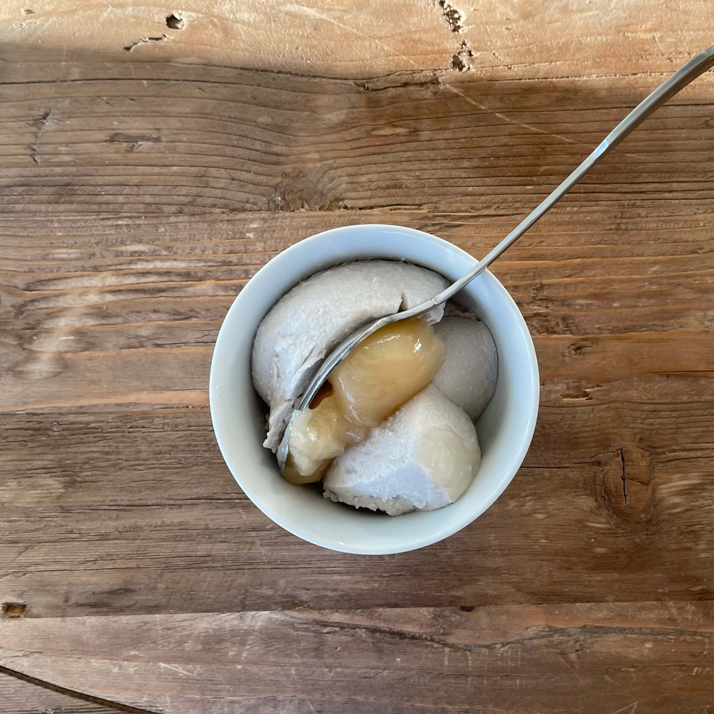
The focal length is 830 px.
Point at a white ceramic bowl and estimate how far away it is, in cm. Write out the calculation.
Pixel: (250, 408)
Edges: (216, 425), (535, 365)
Apparent size = sqrt((535 - 216)**2 + (425 - 365)**2) = 325 px
True size ~ 9.6 cm
Distance from the camera = focal length * true size / apparent size = 830 * 9.6 / 325 = 24.5 cm
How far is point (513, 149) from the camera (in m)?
0.288
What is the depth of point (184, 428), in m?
0.288
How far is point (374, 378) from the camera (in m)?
0.238
